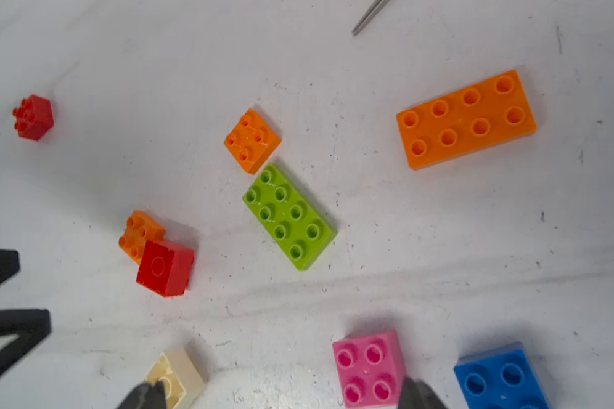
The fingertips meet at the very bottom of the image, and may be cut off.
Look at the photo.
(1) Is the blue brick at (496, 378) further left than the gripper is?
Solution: Nope.
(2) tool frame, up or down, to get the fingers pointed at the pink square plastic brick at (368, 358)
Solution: down
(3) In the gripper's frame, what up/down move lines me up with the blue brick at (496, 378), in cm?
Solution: down: 7.4
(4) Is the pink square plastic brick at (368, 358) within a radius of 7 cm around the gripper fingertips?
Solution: Nope.
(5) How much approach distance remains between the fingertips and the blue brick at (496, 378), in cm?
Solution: 6.6
